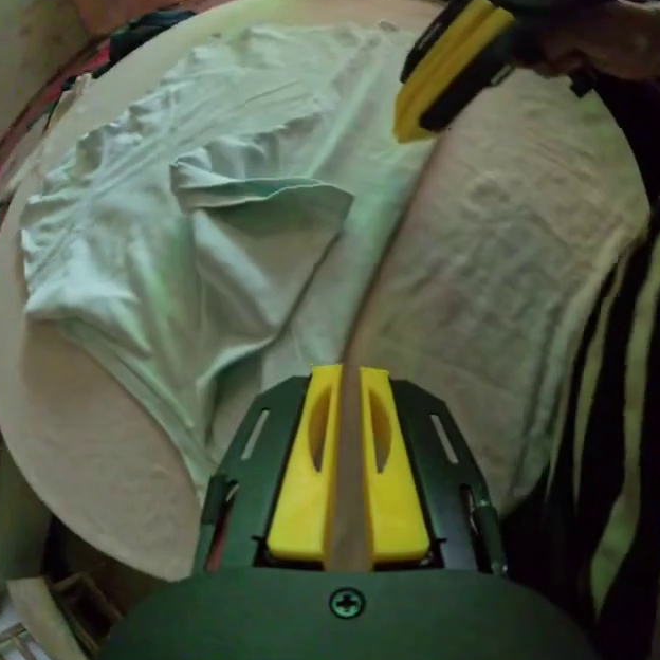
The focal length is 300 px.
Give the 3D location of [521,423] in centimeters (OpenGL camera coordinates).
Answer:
(11.5, -5.3, -14.8)

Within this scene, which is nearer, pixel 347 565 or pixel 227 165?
pixel 347 565

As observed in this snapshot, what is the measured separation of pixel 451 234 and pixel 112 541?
34.5 centimetres

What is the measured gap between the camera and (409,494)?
6.6 cm

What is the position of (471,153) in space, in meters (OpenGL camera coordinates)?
(0.107, 0.143, -0.199)

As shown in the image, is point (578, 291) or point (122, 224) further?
point (122, 224)

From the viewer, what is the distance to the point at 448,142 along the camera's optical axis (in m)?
0.204

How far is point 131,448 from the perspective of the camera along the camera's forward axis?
17.8 centimetres

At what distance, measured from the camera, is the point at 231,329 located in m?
0.178

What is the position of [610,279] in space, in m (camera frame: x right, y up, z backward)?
(0.206, 0.047, -0.159)

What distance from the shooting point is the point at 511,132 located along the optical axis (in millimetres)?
202

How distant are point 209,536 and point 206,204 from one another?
0.698 ft

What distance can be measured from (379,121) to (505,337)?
19.4cm

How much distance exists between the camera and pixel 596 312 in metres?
0.155

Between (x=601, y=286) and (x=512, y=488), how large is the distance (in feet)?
0.520

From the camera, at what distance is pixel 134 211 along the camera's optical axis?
0.229m

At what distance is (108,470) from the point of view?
177mm

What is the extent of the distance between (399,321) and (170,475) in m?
0.181

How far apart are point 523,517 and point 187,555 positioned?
22.6 cm

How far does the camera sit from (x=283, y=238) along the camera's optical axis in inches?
7.31

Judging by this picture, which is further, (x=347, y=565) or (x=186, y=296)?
(x=186, y=296)
